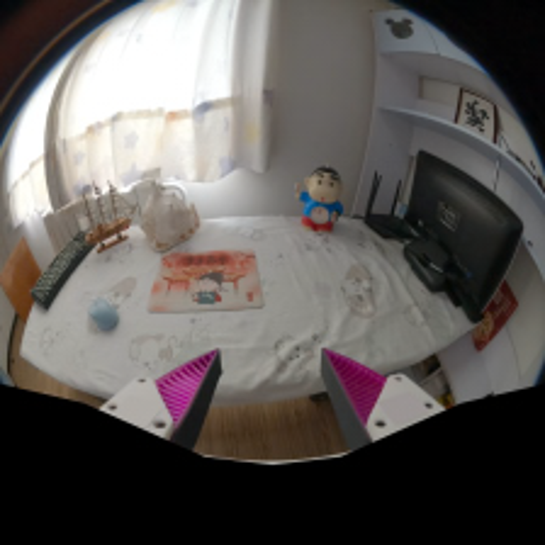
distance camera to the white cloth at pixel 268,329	16 in
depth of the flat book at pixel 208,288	19 in
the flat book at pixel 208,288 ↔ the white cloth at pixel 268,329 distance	7 in
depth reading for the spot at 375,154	32 in
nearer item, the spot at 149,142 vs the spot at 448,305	the spot at 448,305
